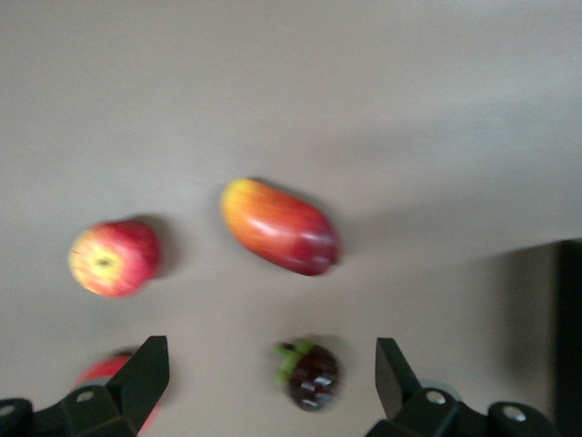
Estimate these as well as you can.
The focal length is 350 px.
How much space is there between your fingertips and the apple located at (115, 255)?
My estimate: 8.0 in.
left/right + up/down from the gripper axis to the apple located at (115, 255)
It's 5.7 in left and 0.8 in up.
